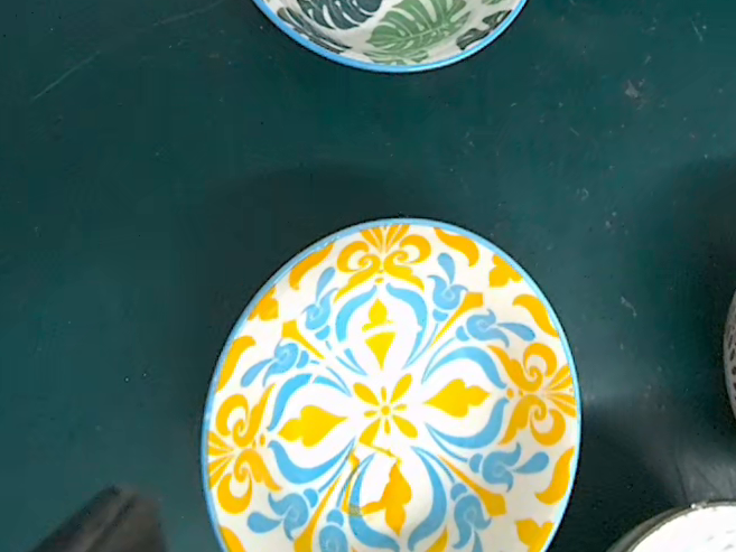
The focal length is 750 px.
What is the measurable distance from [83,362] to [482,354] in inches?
5.63

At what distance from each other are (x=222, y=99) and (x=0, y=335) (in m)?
0.108

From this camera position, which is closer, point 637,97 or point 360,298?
point 360,298

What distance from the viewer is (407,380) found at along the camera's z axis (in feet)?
0.986

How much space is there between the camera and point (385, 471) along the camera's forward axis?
29.7 centimetres

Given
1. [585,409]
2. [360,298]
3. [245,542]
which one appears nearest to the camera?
[245,542]

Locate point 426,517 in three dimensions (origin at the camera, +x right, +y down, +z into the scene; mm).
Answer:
(24, 77, 290)

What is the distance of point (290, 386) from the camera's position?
0.292 m

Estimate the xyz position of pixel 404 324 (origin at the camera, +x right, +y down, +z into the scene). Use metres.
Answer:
(0.016, 0.015, 0.299)

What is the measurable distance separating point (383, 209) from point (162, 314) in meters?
0.088

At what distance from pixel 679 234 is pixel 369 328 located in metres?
0.141

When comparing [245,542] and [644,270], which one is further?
[644,270]

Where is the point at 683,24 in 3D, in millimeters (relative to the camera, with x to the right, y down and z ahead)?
(150, -111, 326)

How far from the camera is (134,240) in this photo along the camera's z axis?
31.0cm

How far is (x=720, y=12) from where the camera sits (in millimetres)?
327

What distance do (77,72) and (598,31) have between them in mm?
218

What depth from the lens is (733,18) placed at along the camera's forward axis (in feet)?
1.074

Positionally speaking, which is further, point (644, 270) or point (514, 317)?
point (644, 270)

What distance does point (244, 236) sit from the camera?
312mm

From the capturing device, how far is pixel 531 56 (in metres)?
0.322

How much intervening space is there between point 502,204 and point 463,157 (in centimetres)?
2.5

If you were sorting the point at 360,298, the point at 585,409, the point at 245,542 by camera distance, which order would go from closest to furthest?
the point at 245,542 < the point at 360,298 < the point at 585,409

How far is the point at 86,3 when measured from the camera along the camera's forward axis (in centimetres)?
31.5
